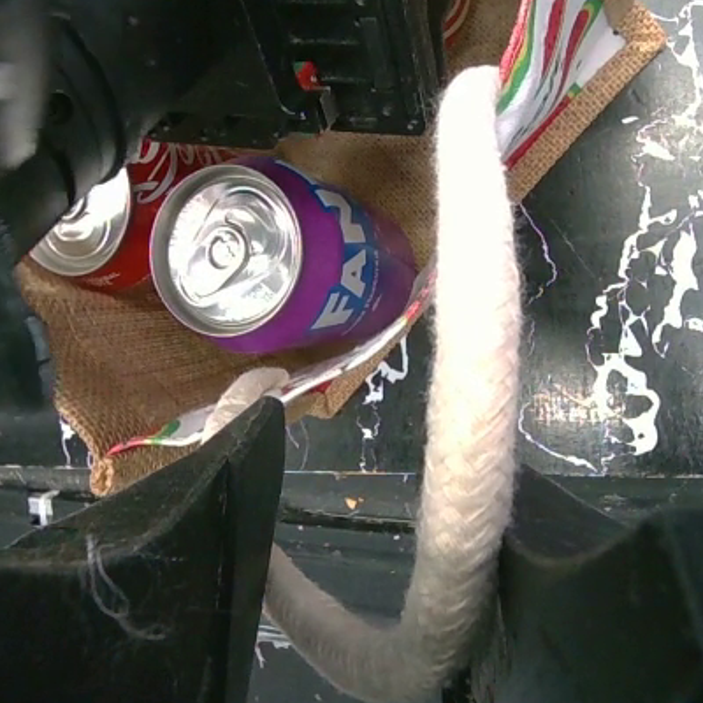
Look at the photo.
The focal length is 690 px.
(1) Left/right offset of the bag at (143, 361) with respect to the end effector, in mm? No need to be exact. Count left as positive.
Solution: 76
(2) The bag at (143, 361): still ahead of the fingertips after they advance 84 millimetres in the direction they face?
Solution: No.
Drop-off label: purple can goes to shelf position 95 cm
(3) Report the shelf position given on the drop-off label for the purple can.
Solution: The label gives the shelf position as 95 cm.
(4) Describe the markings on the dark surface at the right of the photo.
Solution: irregular white splotches and streaks
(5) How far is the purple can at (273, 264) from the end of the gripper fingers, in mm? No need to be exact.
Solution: 77
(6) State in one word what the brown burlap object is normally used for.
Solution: Carrying
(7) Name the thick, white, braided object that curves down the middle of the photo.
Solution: a rope handle
